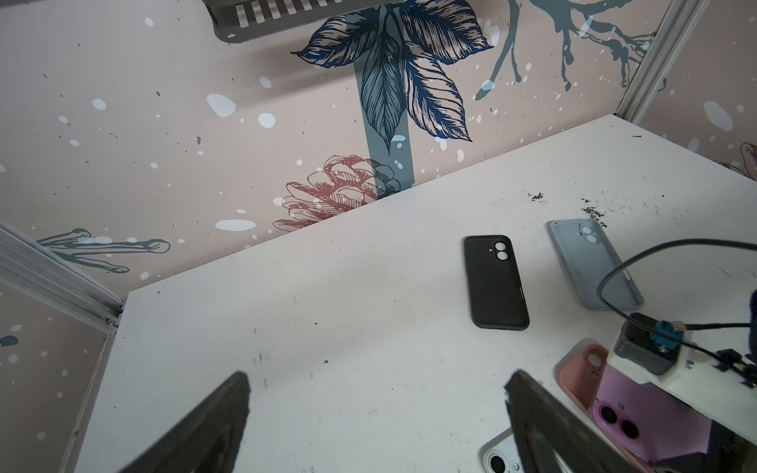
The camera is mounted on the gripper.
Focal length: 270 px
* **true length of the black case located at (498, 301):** 15 cm
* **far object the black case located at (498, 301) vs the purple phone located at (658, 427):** the black case
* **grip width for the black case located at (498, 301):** 8 cm
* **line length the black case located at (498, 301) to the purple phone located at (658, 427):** 18 cm
